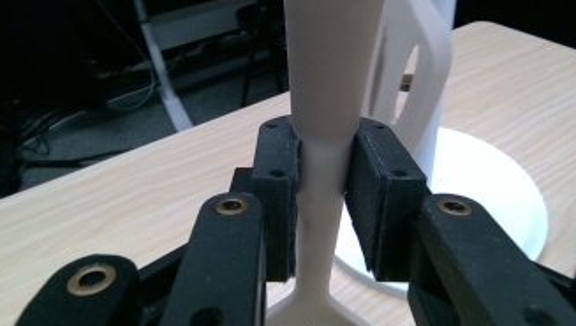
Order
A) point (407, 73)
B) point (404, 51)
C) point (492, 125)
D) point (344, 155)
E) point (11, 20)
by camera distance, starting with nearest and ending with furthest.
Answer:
point (344, 155) → point (404, 51) → point (492, 125) → point (407, 73) → point (11, 20)

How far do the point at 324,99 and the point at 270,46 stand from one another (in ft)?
3.892

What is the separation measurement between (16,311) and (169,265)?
329mm

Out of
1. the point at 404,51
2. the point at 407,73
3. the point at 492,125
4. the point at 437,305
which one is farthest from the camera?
the point at 407,73

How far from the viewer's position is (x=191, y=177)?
41.7 cm

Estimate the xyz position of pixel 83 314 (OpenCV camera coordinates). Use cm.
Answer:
(-2.8, 2.1, 5.4)

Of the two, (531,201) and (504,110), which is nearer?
(531,201)

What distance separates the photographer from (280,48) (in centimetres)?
119.5

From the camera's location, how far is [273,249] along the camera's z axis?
8.3cm

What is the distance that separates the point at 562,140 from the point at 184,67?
1.929 m

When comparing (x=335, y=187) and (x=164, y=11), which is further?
(x=164, y=11)

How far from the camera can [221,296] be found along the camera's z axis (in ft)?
0.181

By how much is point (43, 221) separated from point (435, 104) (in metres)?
0.384

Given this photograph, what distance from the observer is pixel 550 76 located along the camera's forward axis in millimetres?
500

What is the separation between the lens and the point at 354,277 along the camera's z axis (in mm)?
307

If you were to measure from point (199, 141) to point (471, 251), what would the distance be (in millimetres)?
427

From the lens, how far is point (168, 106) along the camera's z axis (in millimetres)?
1717

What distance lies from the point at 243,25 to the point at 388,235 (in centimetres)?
139.0

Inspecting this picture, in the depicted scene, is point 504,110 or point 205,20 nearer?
point 504,110

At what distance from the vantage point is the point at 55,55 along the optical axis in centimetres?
147.3

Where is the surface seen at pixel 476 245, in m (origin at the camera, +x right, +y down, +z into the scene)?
(0.032, 0.014, 0.065)

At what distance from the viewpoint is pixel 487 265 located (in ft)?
0.197

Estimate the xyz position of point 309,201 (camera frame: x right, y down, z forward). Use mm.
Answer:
(6, 11, 107)
